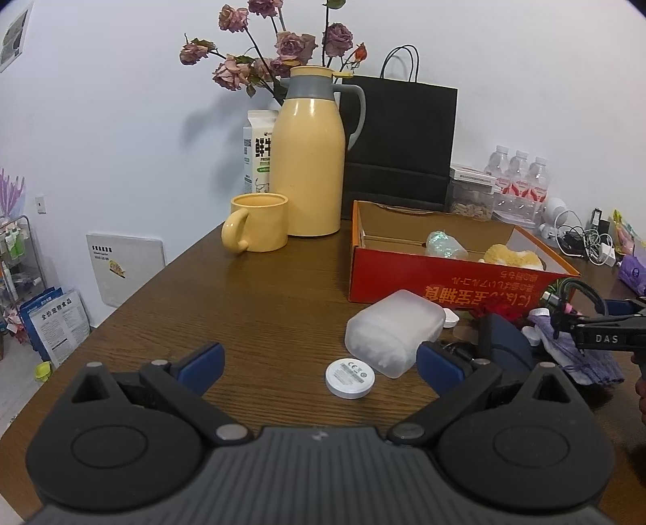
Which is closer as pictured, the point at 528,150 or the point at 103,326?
the point at 103,326

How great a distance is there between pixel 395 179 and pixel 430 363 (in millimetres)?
571

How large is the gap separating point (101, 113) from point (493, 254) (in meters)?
1.20

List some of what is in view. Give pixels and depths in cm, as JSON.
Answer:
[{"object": "white disc", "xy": [349, 378], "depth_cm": 23.7}, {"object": "frosted plastic case", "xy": [394, 331], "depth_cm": 24.6}]

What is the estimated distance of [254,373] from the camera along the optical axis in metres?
0.25

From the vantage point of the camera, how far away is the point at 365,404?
224 mm

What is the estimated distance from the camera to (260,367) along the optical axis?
25.5cm

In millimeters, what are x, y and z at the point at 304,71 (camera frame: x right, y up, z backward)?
(-30, 347, -446)

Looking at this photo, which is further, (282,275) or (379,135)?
(379,135)

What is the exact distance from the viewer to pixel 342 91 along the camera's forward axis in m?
0.48

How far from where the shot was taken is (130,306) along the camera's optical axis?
319mm

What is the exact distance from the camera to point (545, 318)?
292mm

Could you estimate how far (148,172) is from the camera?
0.82 meters

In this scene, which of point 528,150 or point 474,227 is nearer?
point 474,227

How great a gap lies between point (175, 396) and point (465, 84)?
832 millimetres

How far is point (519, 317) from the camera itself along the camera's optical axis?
0.30m

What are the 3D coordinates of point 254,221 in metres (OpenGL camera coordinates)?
(-0.103, 0.075, -0.454)

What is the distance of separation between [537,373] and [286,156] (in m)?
0.49
